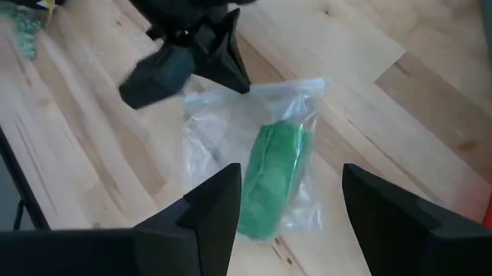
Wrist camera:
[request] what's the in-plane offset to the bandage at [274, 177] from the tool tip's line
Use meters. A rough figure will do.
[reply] left by 0.01 / down by 0.06
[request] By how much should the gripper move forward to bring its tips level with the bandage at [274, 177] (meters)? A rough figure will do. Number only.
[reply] 0.10
